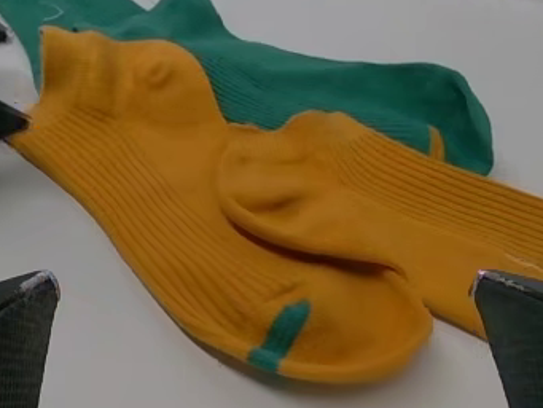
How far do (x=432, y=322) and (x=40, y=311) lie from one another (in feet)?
0.447

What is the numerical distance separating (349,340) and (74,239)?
102 millimetres

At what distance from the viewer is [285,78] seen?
12.15 inches

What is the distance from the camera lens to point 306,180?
0.794 ft

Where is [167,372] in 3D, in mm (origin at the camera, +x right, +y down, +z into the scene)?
(-31, 50, 182)

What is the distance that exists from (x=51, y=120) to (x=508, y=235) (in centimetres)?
19.0

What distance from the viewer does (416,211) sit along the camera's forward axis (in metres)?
0.243

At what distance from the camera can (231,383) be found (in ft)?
0.600

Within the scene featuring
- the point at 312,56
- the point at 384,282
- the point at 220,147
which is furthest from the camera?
the point at 312,56

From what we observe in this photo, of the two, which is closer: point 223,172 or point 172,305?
point 172,305

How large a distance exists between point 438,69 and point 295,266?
133 mm

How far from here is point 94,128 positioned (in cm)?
26.1

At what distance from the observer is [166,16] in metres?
0.326

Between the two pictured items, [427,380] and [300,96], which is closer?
[427,380]

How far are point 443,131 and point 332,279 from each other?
4.36 inches

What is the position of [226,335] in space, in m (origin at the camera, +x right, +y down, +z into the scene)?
(-0.014, 0.041, 0.190)

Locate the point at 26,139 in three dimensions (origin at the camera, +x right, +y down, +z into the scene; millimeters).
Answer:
(-102, -27, 251)

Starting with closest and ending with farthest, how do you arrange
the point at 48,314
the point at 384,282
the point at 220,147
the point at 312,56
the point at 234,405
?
1. the point at 48,314
2. the point at 234,405
3. the point at 384,282
4. the point at 220,147
5. the point at 312,56

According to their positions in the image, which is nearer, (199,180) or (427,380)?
(427,380)

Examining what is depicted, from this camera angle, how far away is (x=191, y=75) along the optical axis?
0.281 m

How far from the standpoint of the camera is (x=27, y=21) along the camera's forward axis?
0.321 metres

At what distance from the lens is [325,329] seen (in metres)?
0.191

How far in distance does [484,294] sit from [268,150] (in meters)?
0.162
